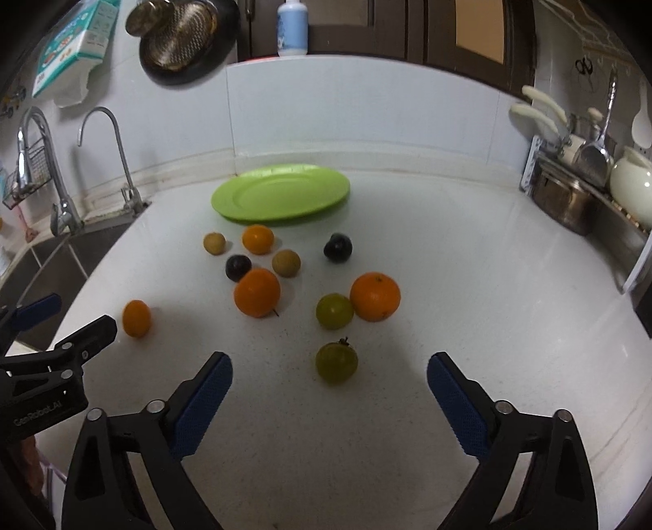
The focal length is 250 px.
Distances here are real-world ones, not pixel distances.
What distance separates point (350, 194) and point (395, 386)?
0.310 m

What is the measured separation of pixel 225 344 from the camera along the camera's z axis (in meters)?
0.184

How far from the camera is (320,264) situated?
256mm

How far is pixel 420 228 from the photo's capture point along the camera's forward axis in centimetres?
31.5

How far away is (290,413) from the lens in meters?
0.146

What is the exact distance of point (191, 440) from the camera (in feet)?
0.201

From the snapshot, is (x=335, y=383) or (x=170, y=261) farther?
(x=170, y=261)

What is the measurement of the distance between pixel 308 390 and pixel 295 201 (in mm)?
275

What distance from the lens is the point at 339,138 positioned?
0.445 m

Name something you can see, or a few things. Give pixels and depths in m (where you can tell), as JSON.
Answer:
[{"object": "strainer", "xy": [179, 36]}, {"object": "green plate", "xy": [281, 193], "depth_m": 0.378}, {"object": "green fruit", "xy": [337, 362], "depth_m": 0.153}, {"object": "small orange", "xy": [136, 318], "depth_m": 0.169}, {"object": "dish rack", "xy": [587, 191]}]

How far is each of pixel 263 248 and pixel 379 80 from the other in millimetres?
396

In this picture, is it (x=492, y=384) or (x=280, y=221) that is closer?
(x=492, y=384)

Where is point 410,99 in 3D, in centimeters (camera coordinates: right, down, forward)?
(16.1, -35.9, 38.6)

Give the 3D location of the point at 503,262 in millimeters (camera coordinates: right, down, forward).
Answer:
(224, -23, 267)

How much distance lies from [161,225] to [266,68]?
0.340 metres

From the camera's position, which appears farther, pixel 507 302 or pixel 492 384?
pixel 507 302

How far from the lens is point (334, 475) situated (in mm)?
115

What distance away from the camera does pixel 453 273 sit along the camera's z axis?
0.819ft
